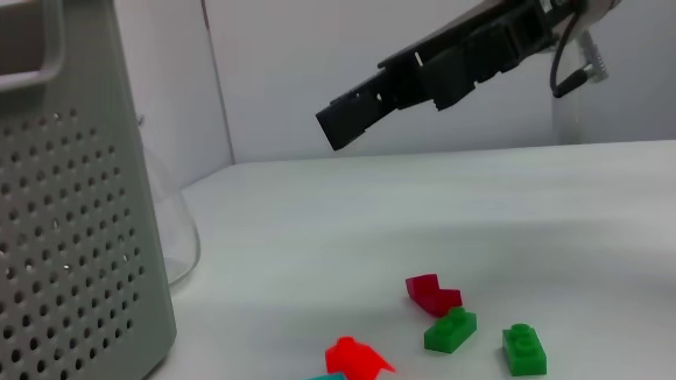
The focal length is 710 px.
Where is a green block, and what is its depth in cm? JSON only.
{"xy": [451, 331], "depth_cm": 36.5}
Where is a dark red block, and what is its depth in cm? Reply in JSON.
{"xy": [423, 288], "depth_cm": 42.3}
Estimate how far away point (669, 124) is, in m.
0.79
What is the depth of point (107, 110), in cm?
33.2
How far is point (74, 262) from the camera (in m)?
0.31
